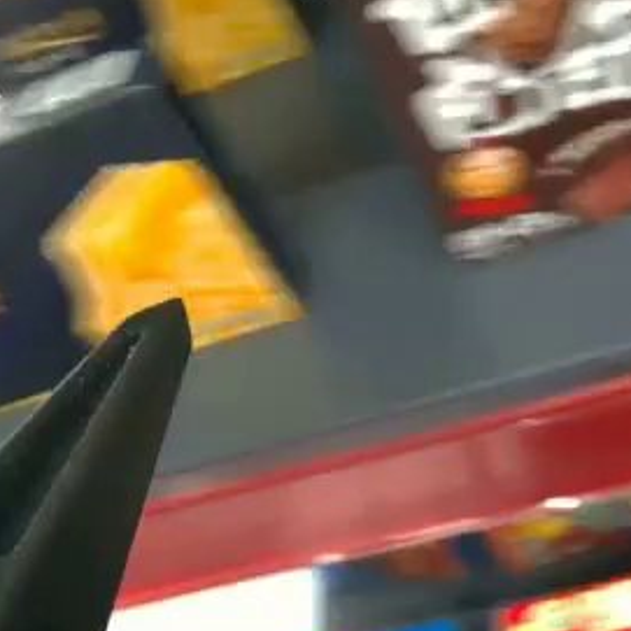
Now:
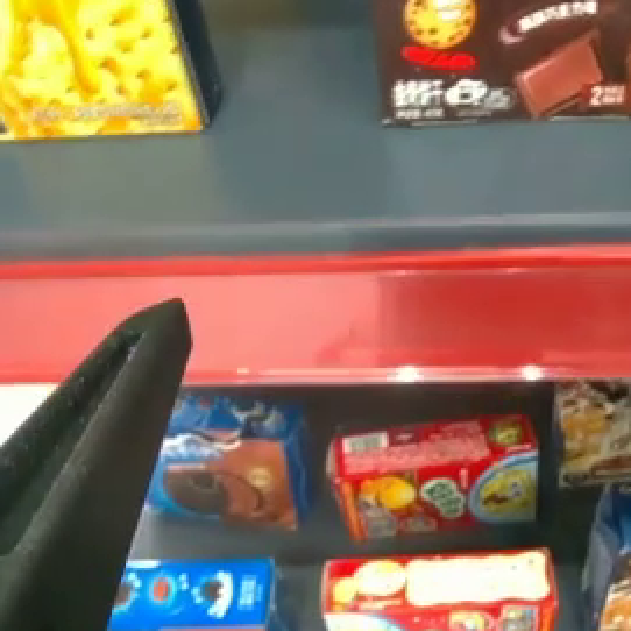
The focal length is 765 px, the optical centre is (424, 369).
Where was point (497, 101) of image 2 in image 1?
[556, 220]
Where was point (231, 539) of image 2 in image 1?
[406, 597]
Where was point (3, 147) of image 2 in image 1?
hidden
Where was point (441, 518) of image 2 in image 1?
[599, 535]
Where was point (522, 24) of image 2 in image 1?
[568, 156]
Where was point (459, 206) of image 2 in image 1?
[548, 342]
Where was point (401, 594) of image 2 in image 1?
[577, 629]
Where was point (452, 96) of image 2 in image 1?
[510, 229]
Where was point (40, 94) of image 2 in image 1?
hidden
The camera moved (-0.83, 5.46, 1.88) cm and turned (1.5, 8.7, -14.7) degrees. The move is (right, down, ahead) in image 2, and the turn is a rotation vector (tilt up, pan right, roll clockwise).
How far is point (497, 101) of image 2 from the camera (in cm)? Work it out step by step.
In image 1: (556, 220)
Lens distortion: small
Corrected for the turn = (556, 220) rotated by (-1.5, -8.7, 14.7) degrees = (470, 266)
Disparity in y = 266 - 101 = 165 px
Pixels from centre = 266 - 369 = -103 px
Depth = (focal length * move down - pixels from centre * move ahead) / disparity = (765 * 5.46 - (-103) * 1.88) / 165 = (4176.9 - (-193.64)) / 165 = 4370.54 / 165 = 26.5 cm
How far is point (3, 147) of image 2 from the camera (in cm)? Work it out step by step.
In image 1: hidden, so can't triangulate
Estimated depth: about 27.5 cm
